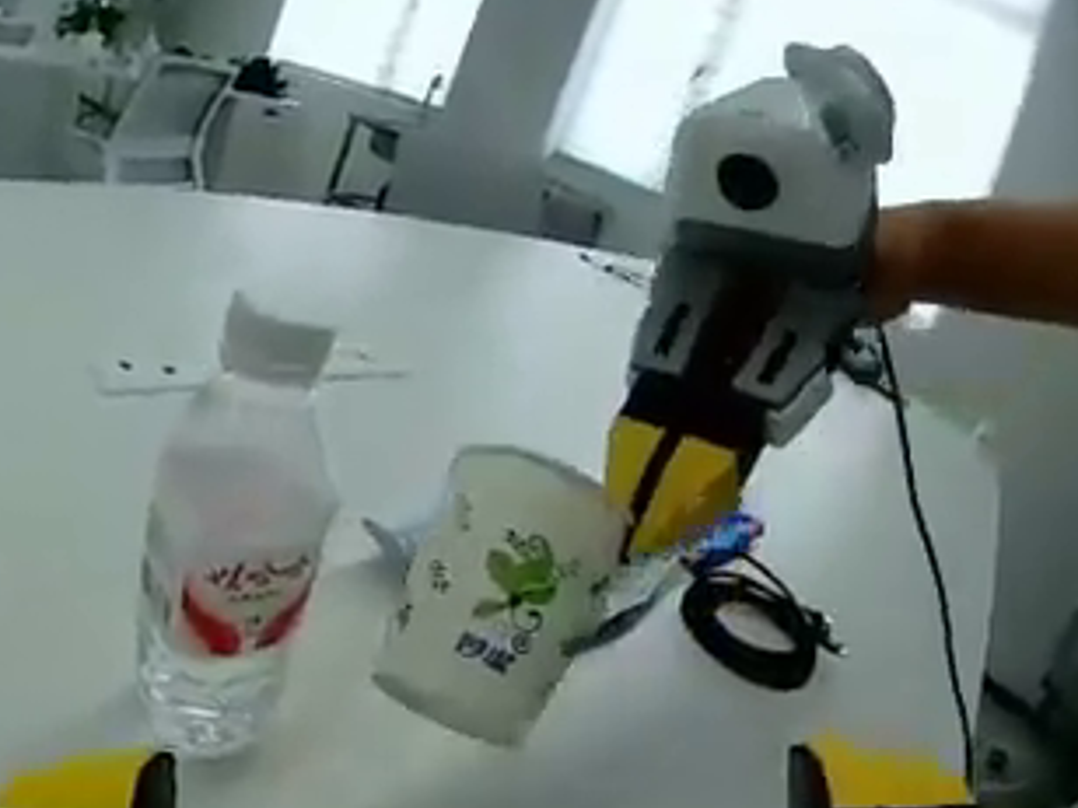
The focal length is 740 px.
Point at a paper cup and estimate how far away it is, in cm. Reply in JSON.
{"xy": [512, 564], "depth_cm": 21.6}
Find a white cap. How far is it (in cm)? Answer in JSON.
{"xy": [271, 351], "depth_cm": 19.8}
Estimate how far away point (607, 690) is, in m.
0.373
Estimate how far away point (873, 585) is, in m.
0.612
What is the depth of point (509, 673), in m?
0.215
